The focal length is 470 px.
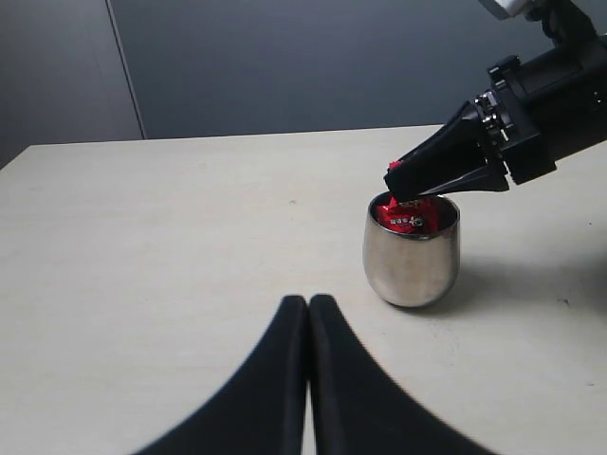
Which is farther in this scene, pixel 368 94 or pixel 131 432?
pixel 368 94

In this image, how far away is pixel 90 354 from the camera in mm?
368

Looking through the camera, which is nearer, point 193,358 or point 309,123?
point 193,358

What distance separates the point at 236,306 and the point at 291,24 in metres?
0.712

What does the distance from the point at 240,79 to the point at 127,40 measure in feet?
0.788

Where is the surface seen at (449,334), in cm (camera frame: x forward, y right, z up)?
(36.5, 11.5, -9.9)

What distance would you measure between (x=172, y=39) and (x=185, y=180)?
48.5cm

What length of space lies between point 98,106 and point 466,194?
84.2 cm

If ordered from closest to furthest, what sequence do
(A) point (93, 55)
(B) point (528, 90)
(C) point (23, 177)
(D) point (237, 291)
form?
(B) point (528, 90) < (D) point (237, 291) < (C) point (23, 177) < (A) point (93, 55)

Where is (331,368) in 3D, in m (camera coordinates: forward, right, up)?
(0.082, 0.005, -0.028)

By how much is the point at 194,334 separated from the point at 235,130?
0.761m

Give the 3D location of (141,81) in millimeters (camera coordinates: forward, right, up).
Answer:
(1019, -347, 270)

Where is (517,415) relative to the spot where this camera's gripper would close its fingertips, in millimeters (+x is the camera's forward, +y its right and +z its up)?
(186, 138, -104)

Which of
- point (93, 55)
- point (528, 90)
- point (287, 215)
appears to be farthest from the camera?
point (93, 55)

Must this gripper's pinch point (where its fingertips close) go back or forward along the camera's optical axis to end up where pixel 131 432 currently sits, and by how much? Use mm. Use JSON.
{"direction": "forward", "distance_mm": 189}

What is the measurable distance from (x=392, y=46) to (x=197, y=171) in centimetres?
54.7

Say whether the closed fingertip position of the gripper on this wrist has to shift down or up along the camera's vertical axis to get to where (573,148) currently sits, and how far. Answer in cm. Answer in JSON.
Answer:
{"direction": "up", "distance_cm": 7.0}

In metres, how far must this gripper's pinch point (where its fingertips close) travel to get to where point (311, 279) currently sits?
0.311

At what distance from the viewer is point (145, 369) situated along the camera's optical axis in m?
0.352

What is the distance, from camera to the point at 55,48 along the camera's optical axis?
98.6cm

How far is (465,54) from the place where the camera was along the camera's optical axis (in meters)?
0.979

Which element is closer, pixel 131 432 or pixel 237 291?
pixel 131 432

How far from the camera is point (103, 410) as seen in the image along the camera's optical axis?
32.5cm

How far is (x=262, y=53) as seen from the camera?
3.225 feet

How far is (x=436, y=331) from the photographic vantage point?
36.8cm

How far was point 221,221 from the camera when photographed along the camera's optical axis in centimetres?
52.5

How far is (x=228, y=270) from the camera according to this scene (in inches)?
17.61
